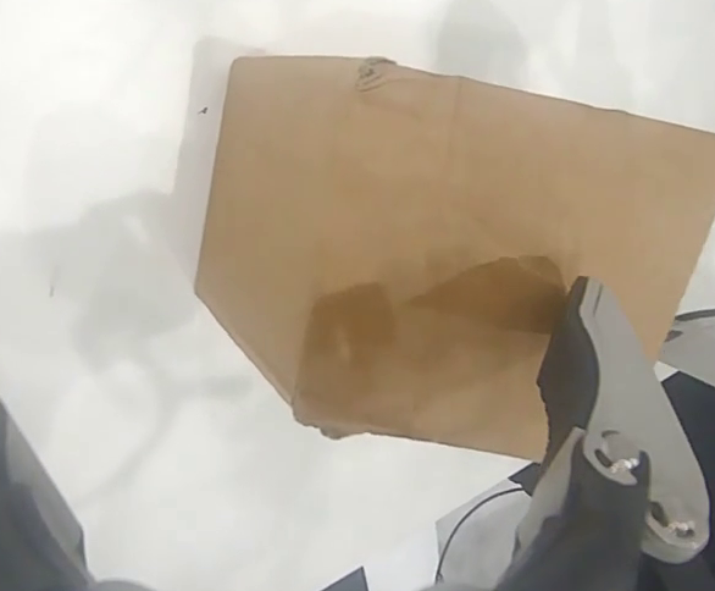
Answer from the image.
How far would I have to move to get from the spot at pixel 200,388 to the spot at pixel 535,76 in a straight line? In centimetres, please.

The distance is about 18.0 centimetres.

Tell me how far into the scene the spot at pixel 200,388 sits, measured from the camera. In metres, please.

The camera is 0.209 metres from the spot at pixel 200,388.

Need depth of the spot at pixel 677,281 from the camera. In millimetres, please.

The depth is 134 millimetres.

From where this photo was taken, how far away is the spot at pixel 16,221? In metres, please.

That's 0.157 metres.

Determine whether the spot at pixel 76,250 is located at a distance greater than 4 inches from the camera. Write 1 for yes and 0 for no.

1

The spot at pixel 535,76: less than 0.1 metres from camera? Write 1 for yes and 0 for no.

0

